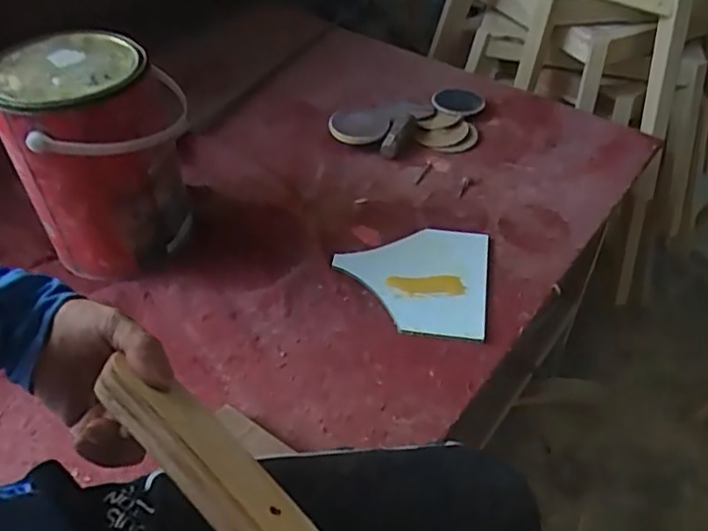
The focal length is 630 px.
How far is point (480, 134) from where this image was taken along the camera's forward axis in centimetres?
105.7

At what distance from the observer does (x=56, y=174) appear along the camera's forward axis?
2.264ft

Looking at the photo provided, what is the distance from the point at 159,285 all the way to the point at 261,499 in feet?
1.493

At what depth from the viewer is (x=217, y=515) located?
0.366 meters

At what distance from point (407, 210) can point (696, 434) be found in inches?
41.03

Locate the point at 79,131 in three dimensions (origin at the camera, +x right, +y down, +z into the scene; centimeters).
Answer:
(-27.6, -13.4, 65.4)

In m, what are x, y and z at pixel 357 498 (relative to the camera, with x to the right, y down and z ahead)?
(0.003, 0.194, 0.524)

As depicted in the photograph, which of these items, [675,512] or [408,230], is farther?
[675,512]

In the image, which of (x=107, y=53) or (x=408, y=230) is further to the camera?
(x=408, y=230)

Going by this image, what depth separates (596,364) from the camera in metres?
1.522

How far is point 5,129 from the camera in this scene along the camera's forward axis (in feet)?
2.214

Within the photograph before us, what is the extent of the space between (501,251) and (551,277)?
80 mm

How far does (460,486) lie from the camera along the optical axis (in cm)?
52.3

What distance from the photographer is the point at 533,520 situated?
1.678ft

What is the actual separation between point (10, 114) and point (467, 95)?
72.6 centimetres

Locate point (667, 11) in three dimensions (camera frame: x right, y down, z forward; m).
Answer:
(0.612, -0.496, 1.209)

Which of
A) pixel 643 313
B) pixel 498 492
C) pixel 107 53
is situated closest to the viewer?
pixel 498 492

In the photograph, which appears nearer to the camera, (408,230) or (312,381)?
(312,381)

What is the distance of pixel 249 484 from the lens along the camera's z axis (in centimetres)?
37.4

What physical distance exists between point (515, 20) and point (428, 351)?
80.7cm

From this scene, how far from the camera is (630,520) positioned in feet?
4.293

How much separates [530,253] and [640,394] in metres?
0.861

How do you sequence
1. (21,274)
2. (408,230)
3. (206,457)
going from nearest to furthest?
(206,457)
(21,274)
(408,230)
